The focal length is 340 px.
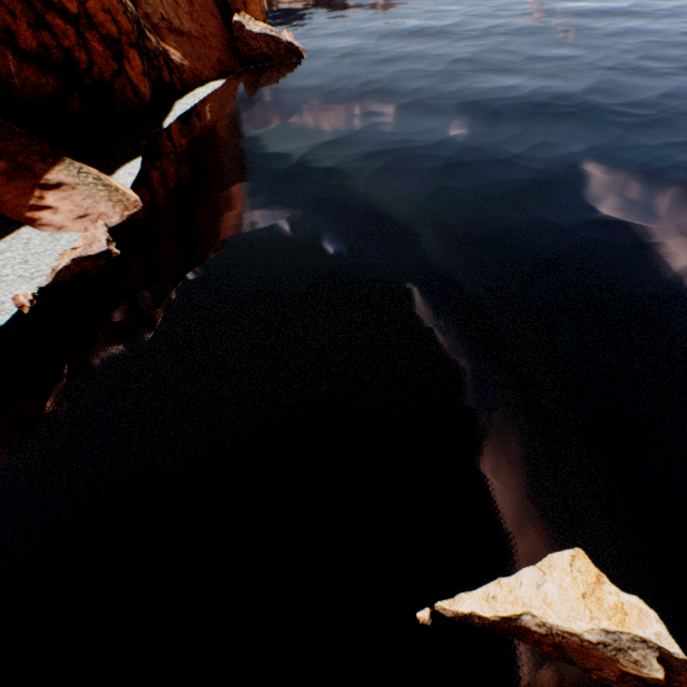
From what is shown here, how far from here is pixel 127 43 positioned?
59.8 feet

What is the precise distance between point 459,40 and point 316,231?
97.6 feet

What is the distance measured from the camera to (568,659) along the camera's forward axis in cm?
533

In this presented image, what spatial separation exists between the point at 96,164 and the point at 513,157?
19342 mm

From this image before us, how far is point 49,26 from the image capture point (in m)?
15.8

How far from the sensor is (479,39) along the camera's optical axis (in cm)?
2956

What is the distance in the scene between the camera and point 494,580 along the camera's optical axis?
6074 millimetres

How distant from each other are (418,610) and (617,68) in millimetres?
33958

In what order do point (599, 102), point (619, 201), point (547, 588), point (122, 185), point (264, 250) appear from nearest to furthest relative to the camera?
point (547, 588) → point (264, 250) → point (619, 201) → point (122, 185) → point (599, 102)

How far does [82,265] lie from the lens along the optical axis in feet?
38.6

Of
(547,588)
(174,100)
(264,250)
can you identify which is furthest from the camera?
(174,100)

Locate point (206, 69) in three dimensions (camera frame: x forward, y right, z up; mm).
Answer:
(24062, -9587, 19212)

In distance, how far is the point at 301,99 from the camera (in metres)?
21.8

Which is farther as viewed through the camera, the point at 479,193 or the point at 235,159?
the point at 235,159

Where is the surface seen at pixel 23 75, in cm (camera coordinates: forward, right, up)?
(1569, -1463, 1223)

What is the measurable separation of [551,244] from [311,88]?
1988cm

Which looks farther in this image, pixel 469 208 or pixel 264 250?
pixel 469 208

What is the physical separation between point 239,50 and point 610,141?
1015 inches

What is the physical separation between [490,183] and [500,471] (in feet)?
40.5

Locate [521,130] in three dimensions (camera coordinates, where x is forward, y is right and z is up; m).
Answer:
(17.77, 9.19, 11.02)

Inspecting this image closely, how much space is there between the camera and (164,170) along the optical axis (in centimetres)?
1636

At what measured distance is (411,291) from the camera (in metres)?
10.7

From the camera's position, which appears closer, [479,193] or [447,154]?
[479,193]
